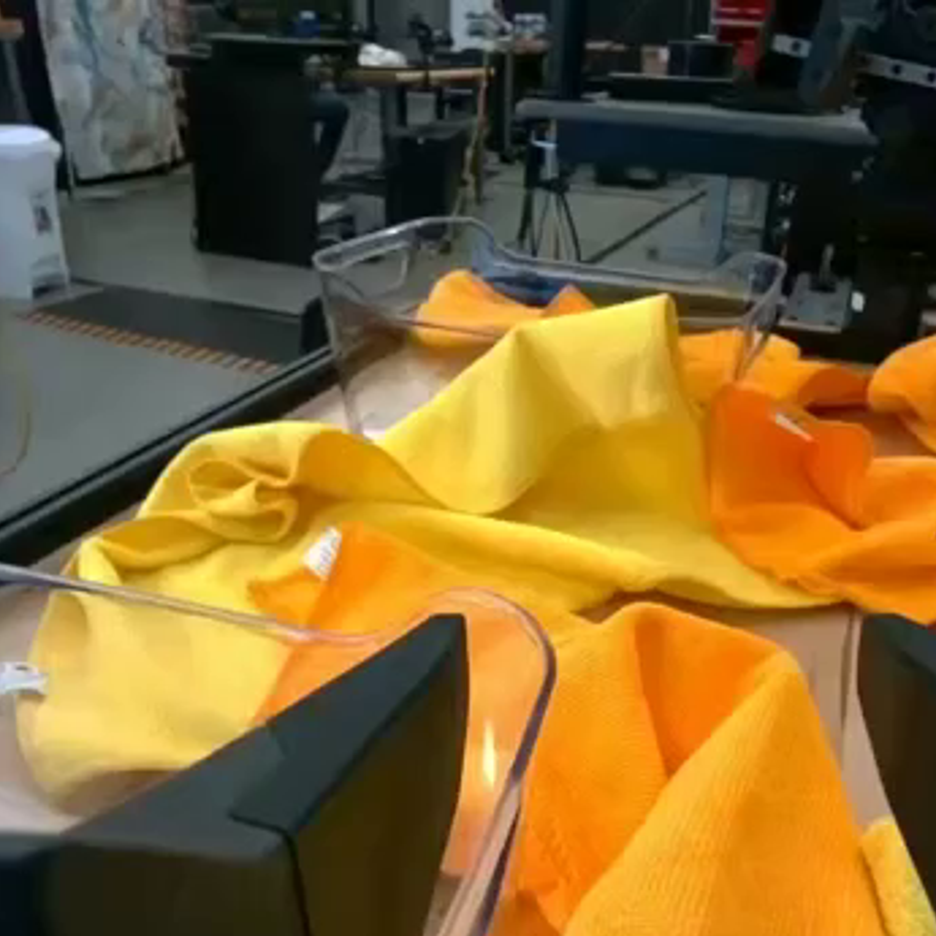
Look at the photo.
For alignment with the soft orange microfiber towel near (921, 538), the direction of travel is right.
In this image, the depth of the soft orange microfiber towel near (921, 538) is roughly 400 mm.
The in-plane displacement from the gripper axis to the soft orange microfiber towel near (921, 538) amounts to 141 mm to the right and 99 mm down.
